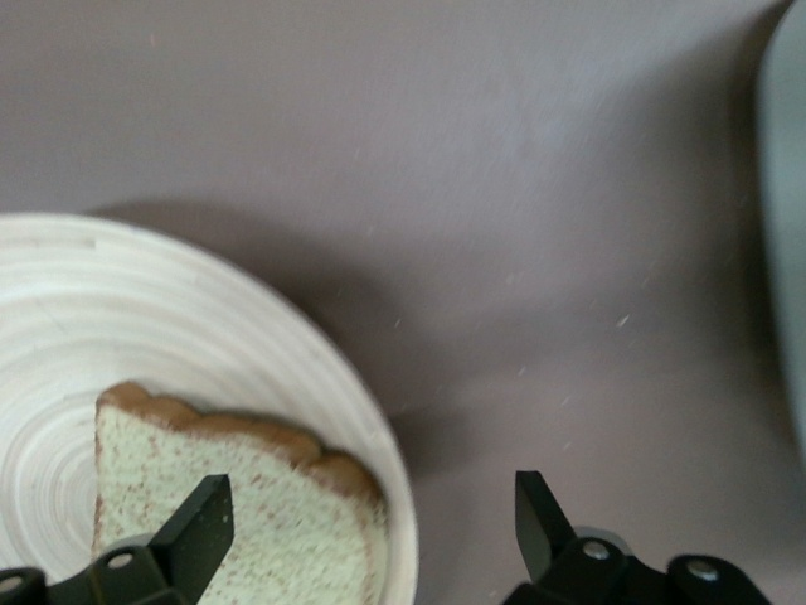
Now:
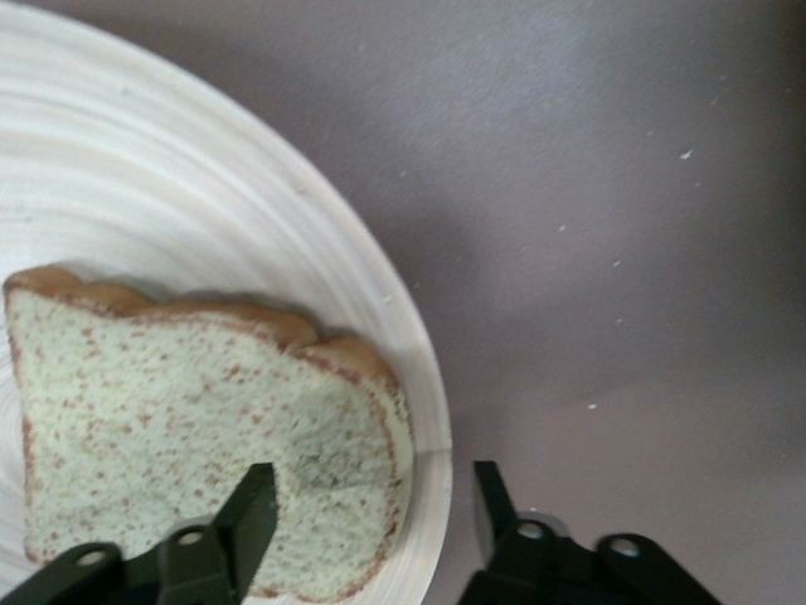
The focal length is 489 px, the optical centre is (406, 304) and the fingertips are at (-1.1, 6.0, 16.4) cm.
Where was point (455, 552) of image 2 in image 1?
out of view
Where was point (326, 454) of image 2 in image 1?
[320, 547]
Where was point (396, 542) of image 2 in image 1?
out of view
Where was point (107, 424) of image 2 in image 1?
[159, 506]
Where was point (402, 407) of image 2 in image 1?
[380, 515]
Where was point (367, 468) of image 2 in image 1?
[350, 561]
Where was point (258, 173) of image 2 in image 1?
[286, 338]
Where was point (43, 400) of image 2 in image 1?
[114, 484]
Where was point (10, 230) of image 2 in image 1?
[103, 355]
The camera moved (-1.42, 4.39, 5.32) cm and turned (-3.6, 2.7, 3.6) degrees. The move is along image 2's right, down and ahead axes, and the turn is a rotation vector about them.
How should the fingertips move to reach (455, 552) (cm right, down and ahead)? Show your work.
Match in image 1: out of view, so can't triangulate
Estimated depth ≈ 22.6 cm
Right of the camera = (x - centre x) × depth / focal length = (455 - 406) × 22.6 / 489 = 2.3 cm
Down from the camera = (y - centre y) × depth / focal length = (552 - 304) × 22.6 / 489 = 11.5 cm
From the fingertips = (right, down, depth) - fingertips = (2.3, 11.5, 22.6) - (-1.1, 6.0, 16.4) = (3.4, 5.5, 6.2) cm
Between the fingers? no
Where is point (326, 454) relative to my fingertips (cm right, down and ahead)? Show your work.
Match in image 1: (320, 547)
Lens distortion: small
Corrected for the turn = (320, 547) rotated by (3.6, -2.7, -3.6) degrees = (313, 517)
Shift in y = 517 - 454 = 63 px
Pixels from centre = 517 - 304 = 213 px
Depth = (focal length × move down - pixels from centre × move ahead) / shift = (489 × 4.39 - 213 × 5.32) / 63 = (2146.71 - 1133.16) / 63 = 1013.55 / 63 = 16.1 cm
Right of the camera = (x - centre x) × depth / focal length = (326 - 406) × 16.1 / 489 = -2.6 cm
Down from the camera = (y - centre y) × depth / focal length = (454 - 304) × 16.1 / 489 = 4.9 cm
From the fingertips = (right, down, depth) - fingertips = (-2.6, 4.9, 16.1) - (-1.1, 6.0, 16.4) = (-1.5, -1.1, -0.3) cm
Between the fingers? maybe
